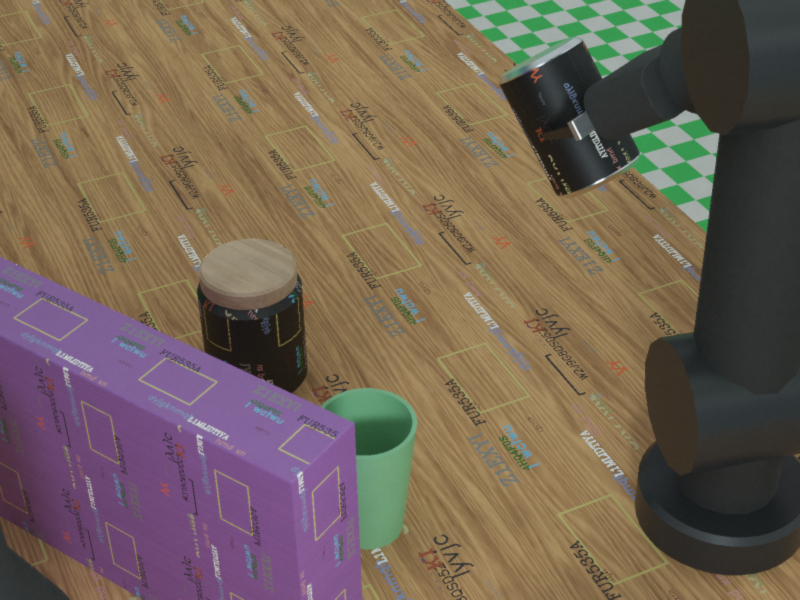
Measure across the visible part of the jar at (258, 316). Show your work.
Actual size ≈ 7.4 cm
Edges: (200, 320), (303, 313)
Size in the image = √((303 − 200)² + (320 − 313)²) = 103 px
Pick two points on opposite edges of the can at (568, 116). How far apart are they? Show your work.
Actual size ≈ 11.3 cm
Edges: (537, 54), (602, 184)
Size in the image = √((602 − 537)² + (184 − 54)²) = 145 px
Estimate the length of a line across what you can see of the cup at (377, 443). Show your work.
Actual size ≈ 9.9 cm
Edges: (362, 388), (401, 530)
Size in the image = √((401 − 362)² + (530 − 388)²) = 147 px
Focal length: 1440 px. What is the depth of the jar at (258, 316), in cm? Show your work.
Depth = focal length × actual size / size in the image = 1440 × 7.4 / 103 = 103.5 cm
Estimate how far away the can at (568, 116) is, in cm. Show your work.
Depth = focal length × actual size / size in the image = 1440 × 11.3 / 145 = 112.2 cm
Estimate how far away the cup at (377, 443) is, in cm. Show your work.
Depth = focal length × actual size / size in the image = 1440 × 9.9 / 147 = 97.0 cm
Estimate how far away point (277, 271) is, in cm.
101.3
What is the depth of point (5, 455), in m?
0.919
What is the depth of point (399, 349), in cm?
110.6
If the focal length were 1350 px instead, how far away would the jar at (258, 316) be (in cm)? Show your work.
Depth = focal length × actual size / size in the image = 1350 × 7.4 / 103 = 97.0 cm
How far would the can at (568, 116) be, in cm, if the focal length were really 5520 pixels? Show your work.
Depth = focal length × actual size / size in the image = 5520 × 11.3 / 145 = 430.2 cm
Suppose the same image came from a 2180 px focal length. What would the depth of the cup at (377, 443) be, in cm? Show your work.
Depth = focal length × actual size / size in the image = 2180 × 9.9 / 147 = 146.8 cm
